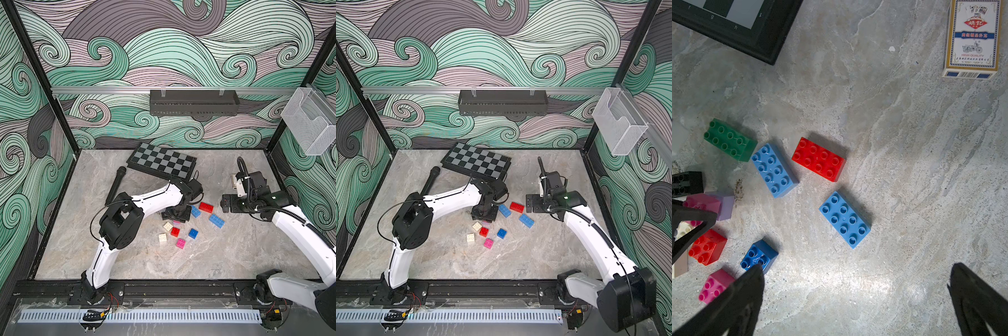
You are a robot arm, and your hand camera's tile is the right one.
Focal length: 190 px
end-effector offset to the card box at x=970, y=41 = 5 inches right, then 4 inches up, then 8 inches forward
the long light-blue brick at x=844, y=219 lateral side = left
